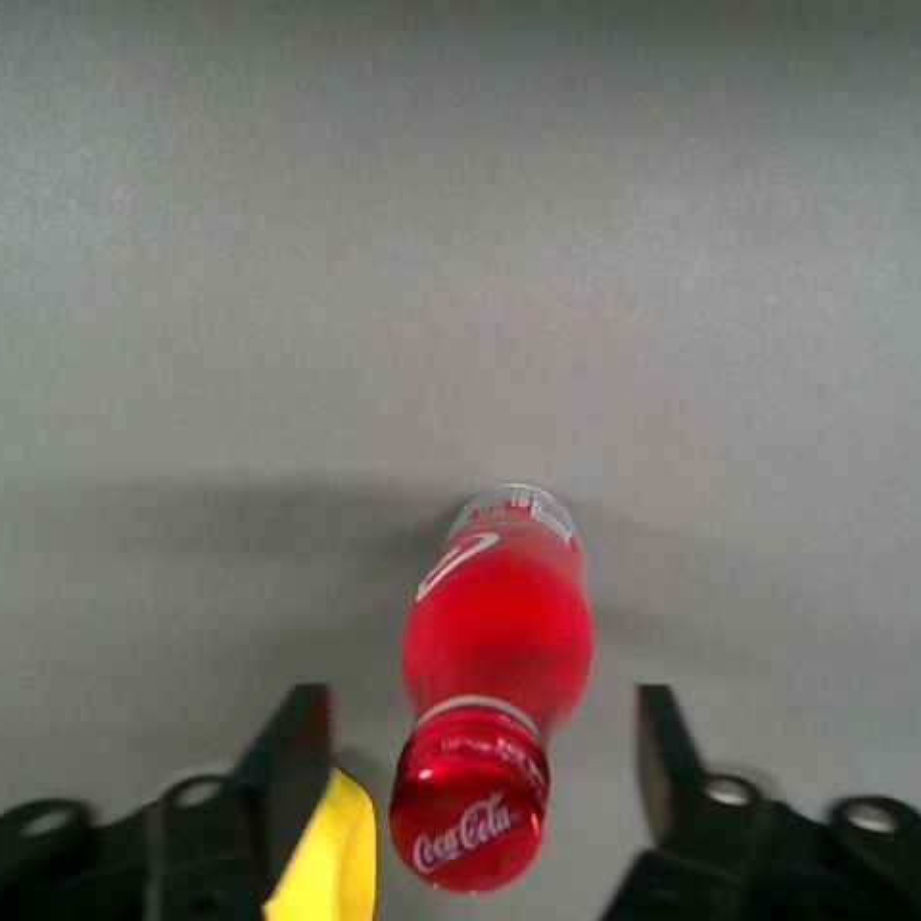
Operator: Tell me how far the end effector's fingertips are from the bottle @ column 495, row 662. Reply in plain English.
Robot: The distance separating the bottle @ column 495, row 662 from the fingertips is 0.6 inches.
